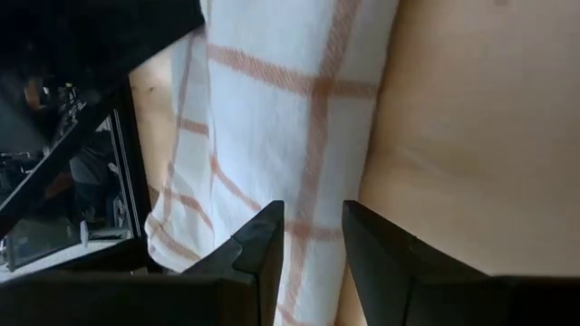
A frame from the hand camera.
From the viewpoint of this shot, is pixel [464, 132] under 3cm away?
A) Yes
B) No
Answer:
B
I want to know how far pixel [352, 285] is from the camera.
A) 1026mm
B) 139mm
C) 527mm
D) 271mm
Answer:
B
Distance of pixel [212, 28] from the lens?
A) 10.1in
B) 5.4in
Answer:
B
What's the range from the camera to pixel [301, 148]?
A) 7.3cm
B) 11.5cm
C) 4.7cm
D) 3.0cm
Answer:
B
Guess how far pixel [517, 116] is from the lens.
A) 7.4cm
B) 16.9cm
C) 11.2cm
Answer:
A
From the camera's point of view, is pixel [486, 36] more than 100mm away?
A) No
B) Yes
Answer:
A
